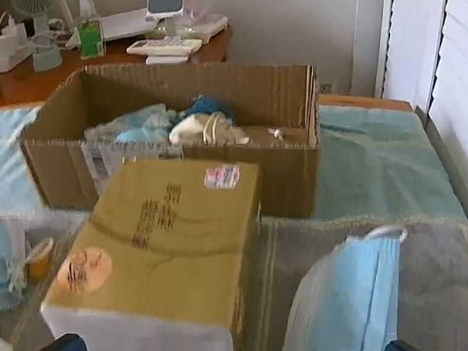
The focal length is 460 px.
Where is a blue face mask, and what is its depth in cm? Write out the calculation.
Position in the image: (345, 303)
Edge pixels: (297, 291), (397, 310)
Size in pixels = √((397 - 297)² + (310 - 291)²) = 102 px
Real size ≈ 5.3 cm
Depth = focal length · real size / size in pixels = 460 · 5.3 / 102 = 23.9 cm
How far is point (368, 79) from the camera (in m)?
0.969
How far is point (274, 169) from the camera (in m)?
0.302
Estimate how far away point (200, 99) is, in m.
0.410
